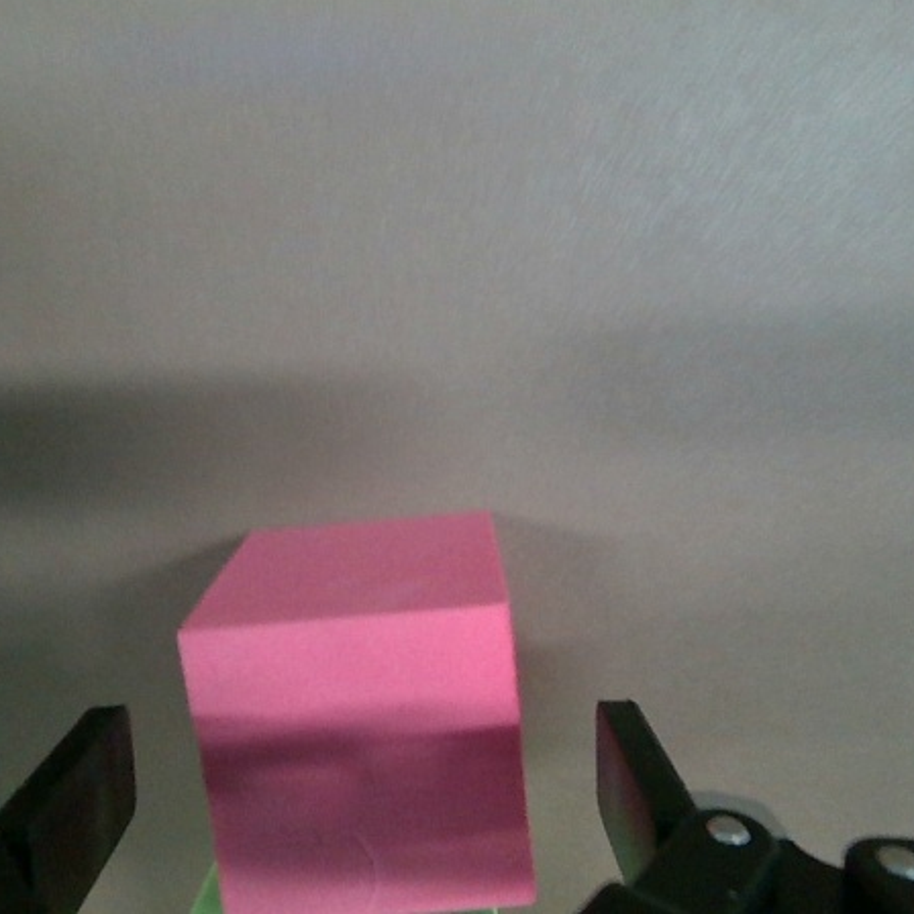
How big is the gap between the gripper tips and the red block @ (356,721)? Reply in plain English.
30 millimetres, roughly.

